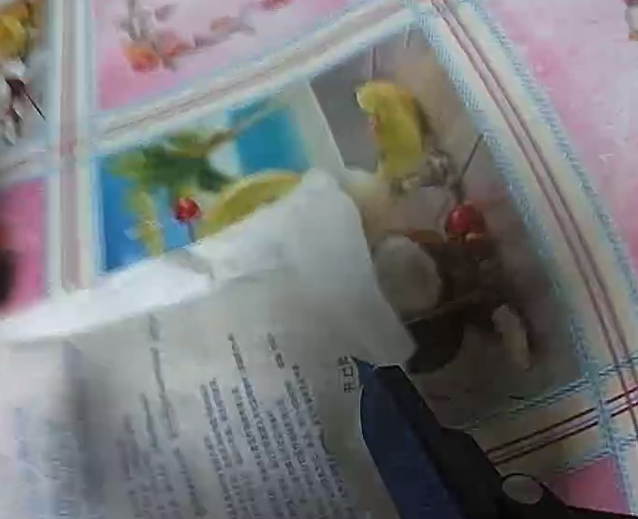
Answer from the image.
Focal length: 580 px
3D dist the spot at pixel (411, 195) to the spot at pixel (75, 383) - 111 millimetres.
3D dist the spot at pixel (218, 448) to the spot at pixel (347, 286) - 51 millimetres.
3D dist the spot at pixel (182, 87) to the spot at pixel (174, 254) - 77 millimetres.
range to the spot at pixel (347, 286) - 148 millimetres.
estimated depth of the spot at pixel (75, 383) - 149 millimetres.
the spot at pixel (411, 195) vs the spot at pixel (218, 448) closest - The spot at pixel (218, 448).
